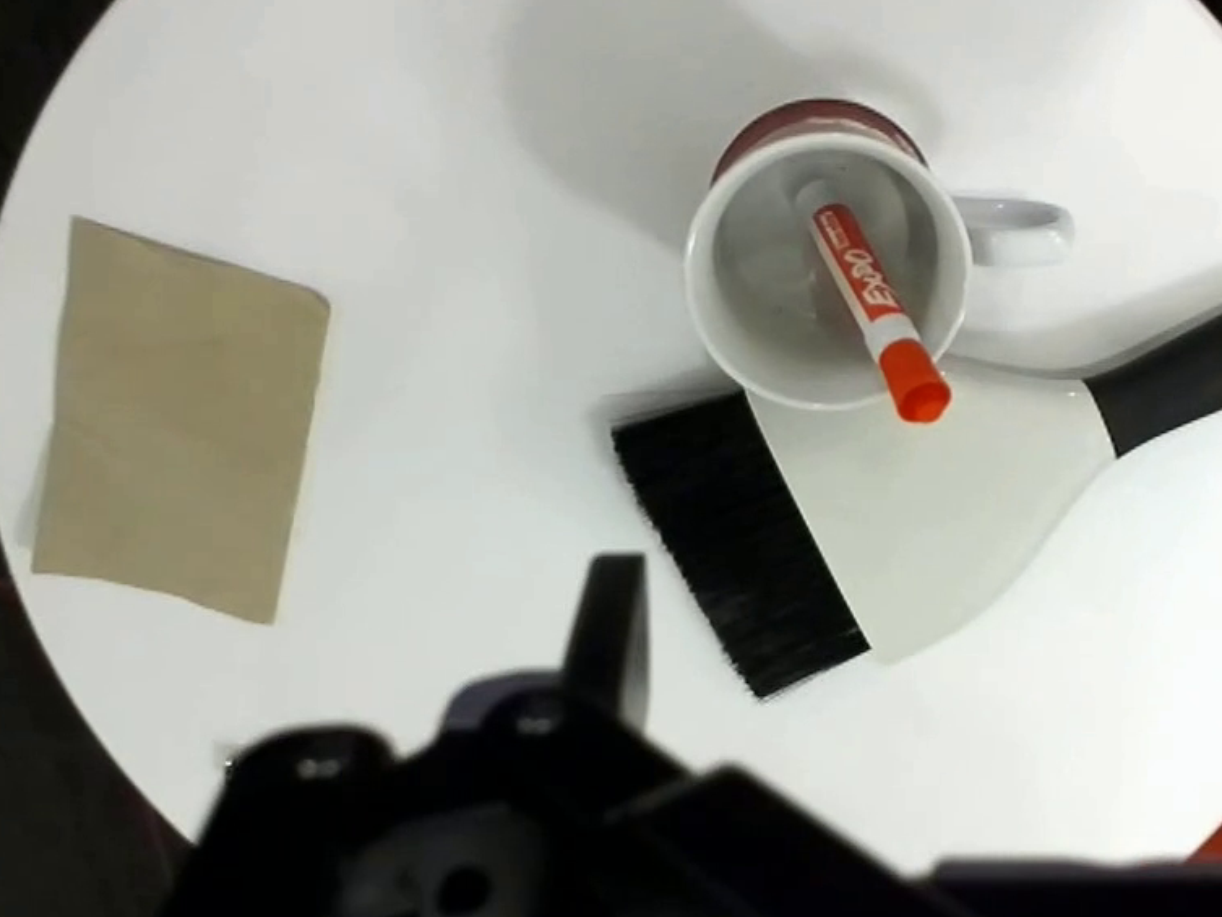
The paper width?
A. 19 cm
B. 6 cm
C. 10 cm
C. 10 cm
